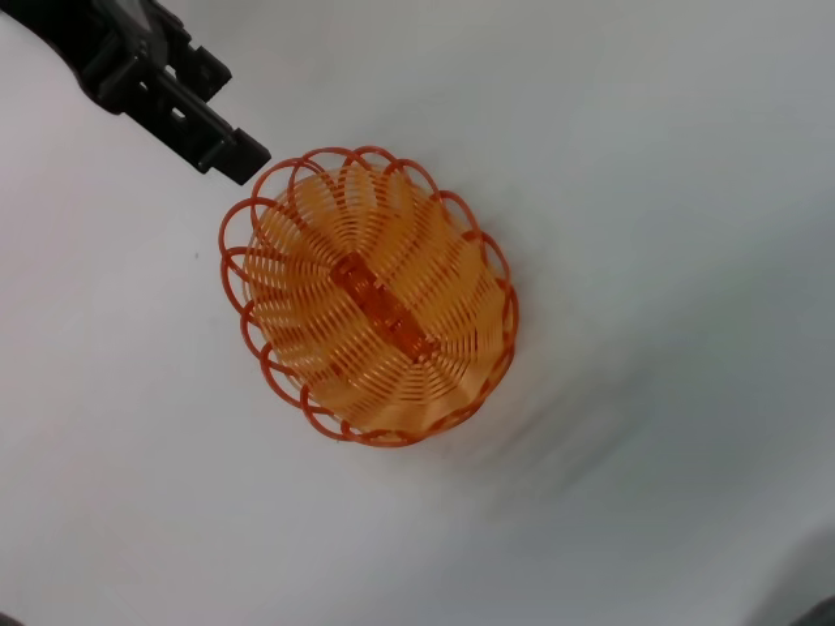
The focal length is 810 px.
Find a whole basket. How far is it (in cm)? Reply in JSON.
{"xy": [379, 296], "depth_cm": 34.0}
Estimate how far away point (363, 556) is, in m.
0.358
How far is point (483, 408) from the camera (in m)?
0.355
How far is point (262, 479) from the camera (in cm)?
37.3
